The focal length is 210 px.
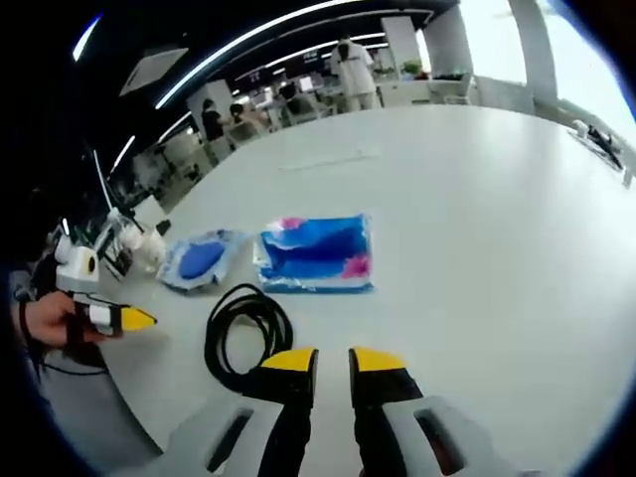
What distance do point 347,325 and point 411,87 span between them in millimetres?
3336

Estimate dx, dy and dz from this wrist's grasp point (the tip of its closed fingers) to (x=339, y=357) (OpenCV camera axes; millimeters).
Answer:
(-2, 35, 28)

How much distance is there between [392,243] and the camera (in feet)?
0.737

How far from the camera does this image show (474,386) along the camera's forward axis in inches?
3.99

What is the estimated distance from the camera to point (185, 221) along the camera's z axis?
0.487m

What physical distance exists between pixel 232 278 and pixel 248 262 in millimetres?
32

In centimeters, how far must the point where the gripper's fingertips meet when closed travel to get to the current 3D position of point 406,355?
6.0

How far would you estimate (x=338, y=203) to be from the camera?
0.310 meters

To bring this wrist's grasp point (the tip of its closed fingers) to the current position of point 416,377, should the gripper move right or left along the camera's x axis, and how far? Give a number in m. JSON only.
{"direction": "right", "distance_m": 0.056}

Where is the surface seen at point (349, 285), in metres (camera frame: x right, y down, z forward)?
(0.021, 0.037, 0.201)

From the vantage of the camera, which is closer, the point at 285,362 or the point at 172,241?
the point at 285,362

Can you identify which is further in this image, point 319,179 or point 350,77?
point 350,77

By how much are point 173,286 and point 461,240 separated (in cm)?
43.5

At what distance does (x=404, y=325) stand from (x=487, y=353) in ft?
0.257

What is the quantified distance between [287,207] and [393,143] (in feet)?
0.953

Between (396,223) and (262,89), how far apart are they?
371.3cm

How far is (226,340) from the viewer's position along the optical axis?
19.5 cm

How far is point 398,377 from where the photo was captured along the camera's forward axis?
0.068 metres

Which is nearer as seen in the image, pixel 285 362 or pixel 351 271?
pixel 285 362

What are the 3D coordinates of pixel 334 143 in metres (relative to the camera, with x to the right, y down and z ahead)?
(0.019, -0.284, 0.529)

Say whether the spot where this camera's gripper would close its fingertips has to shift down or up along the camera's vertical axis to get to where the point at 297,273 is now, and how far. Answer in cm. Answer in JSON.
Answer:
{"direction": "up", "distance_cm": 2.6}

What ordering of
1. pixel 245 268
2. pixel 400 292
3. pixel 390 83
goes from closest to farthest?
pixel 400 292 → pixel 245 268 → pixel 390 83

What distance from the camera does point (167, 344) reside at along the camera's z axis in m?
0.207

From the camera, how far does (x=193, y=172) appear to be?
3580mm

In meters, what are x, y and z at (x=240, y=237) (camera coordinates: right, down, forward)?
(-0.135, -0.016, 0.309)

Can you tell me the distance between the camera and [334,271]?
0.215 metres

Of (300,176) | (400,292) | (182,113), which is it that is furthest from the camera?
(182,113)
